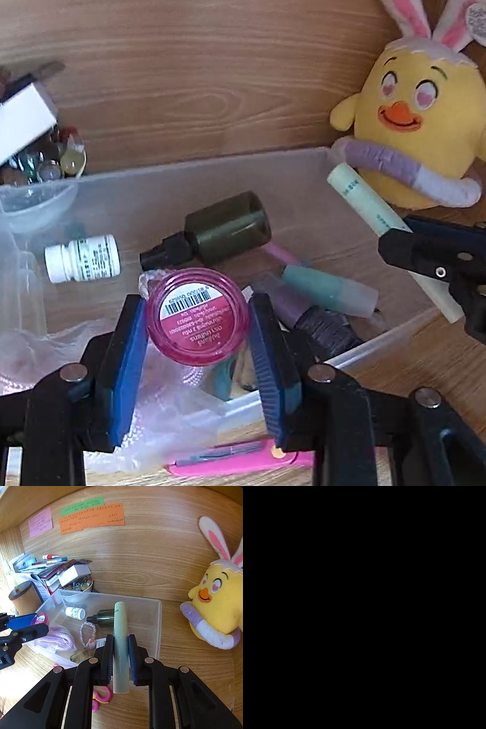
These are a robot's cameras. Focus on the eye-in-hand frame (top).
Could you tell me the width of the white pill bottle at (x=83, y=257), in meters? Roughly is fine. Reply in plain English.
The real width of the white pill bottle at (x=83, y=257) is roughly 0.03 m.

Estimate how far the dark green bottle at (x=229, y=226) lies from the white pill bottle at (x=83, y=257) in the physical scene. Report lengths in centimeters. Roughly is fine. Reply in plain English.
The dark green bottle at (x=229, y=226) lies at a distance from the white pill bottle at (x=83, y=257) of about 10 cm.

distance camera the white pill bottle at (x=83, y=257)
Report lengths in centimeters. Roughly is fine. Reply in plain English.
From the lens, the white pill bottle at (x=83, y=257) is about 23 cm away.

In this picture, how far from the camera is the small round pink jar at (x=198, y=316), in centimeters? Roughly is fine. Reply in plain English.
Looking through the camera, the small round pink jar at (x=198, y=316) is about 12 cm away.

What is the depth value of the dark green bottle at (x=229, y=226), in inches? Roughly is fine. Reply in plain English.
The depth of the dark green bottle at (x=229, y=226) is 10 in.

